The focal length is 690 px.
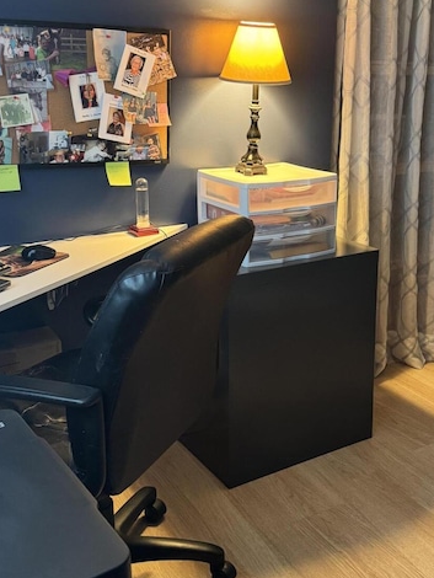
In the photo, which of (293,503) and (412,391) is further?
(412,391)

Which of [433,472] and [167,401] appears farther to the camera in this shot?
[433,472]

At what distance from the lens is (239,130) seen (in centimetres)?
271

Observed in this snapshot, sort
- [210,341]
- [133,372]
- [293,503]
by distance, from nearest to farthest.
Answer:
1. [133,372]
2. [210,341]
3. [293,503]

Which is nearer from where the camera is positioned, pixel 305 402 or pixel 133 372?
pixel 133 372

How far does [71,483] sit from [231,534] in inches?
61.8

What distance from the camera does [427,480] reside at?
2374mm

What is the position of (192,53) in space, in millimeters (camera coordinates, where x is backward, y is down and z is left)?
(-2532, -875, 92)

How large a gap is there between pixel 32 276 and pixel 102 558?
5.05 ft

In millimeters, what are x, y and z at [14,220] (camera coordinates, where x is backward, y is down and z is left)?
(-2415, -237, 689)

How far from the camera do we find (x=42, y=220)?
2.46m

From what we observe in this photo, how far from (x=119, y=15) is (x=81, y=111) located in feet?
1.18

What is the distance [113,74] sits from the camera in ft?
7.87

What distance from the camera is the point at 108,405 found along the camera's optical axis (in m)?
1.46

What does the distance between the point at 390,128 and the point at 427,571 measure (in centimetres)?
173

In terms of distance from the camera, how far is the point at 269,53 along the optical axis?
236 centimetres

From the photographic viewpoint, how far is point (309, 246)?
241cm

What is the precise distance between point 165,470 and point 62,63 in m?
1.43

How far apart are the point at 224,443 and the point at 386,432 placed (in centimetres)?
72

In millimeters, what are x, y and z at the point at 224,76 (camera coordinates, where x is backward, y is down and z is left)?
(-2404, -749, -26)

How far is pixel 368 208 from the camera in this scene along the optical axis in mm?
2919

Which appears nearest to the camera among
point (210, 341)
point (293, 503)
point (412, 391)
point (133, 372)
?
point (133, 372)

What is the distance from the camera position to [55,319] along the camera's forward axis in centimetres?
260
